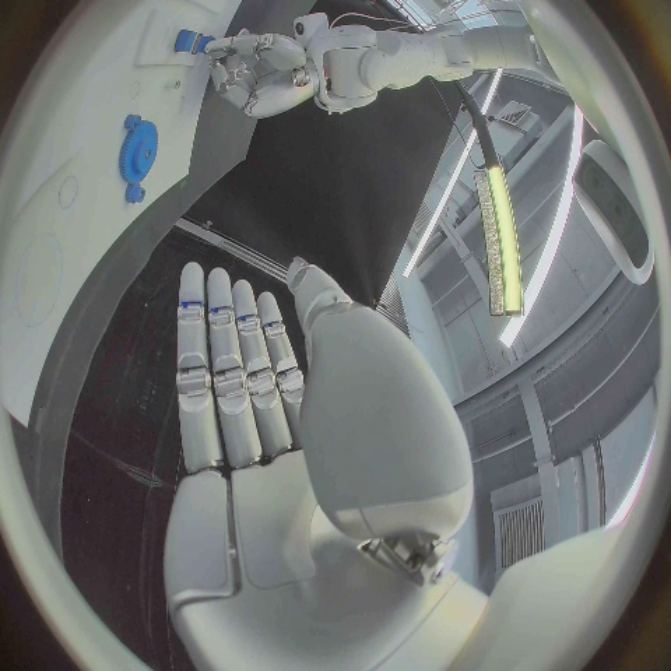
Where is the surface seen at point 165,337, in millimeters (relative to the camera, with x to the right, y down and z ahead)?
(-631, 7, 565)

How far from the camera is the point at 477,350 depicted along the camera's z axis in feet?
6.374

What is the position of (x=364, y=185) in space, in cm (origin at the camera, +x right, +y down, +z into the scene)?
(18.9, -64.5, 87.8)

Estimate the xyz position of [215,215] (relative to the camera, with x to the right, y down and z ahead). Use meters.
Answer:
(-0.629, -0.533, 0.857)

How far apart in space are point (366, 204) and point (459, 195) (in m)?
2.301

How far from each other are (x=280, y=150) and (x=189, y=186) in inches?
26.11

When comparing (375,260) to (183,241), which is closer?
(183,241)

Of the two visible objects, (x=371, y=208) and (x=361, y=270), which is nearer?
(x=371, y=208)

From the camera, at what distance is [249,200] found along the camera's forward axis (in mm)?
854

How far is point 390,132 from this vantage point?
71.5 centimetres

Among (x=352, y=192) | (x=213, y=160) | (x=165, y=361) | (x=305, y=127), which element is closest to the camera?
(x=213, y=160)

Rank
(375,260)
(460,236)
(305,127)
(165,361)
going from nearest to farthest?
(165,361)
(305,127)
(375,260)
(460,236)

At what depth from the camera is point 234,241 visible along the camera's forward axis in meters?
0.960

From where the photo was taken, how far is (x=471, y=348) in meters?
2.020

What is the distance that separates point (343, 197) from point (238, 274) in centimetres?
63.7

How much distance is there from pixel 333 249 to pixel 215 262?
664mm

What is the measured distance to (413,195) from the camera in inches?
36.54

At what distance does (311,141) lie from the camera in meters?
0.722

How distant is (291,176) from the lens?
0.815 meters

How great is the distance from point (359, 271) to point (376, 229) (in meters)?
0.251

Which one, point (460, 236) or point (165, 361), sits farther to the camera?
point (460, 236)

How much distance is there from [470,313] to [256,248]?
2556 mm

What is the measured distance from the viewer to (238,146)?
42.1 cm
